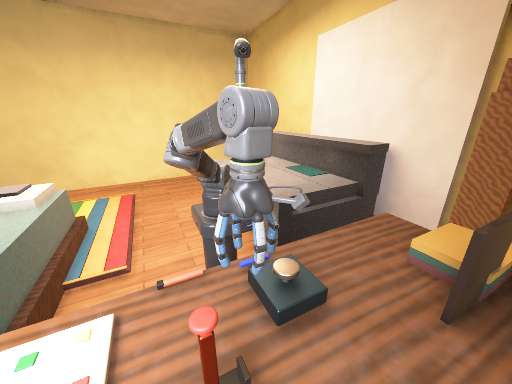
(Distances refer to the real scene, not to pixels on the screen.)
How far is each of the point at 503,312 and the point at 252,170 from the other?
2.150 ft

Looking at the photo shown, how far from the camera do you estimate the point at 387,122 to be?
214.9 cm

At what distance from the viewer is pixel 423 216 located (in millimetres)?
1994

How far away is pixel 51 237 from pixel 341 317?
2266 millimetres

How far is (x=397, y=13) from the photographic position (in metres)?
1.918

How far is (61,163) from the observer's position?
12.262 ft

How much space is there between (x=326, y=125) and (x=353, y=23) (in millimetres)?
1085

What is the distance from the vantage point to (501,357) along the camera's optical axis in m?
0.393

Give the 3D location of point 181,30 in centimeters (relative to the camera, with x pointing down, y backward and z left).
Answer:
(-297.7, -394.6, 137.3)

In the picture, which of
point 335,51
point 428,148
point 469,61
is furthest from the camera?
point 335,51

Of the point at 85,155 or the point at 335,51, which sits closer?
the point at 335,51

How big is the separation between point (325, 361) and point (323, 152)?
7.793 ft

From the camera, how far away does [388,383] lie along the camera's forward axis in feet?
1.169

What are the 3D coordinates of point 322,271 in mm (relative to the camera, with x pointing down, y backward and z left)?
(227, -611, -190)

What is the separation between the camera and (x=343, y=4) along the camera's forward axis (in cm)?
243.2

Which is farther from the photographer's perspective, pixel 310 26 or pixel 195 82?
pixel 195 82

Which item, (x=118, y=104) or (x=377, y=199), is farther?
(x=118, y=104)

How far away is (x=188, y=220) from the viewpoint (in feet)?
9.033

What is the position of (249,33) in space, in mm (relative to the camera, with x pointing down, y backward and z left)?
(-3244, -4380, 133)

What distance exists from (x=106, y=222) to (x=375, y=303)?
9.739 ft

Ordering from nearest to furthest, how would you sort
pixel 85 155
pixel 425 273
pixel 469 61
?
pixel 425 273 < pixel 469 61 < pixel 85 155

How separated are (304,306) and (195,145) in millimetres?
417

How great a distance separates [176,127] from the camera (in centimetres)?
48.5
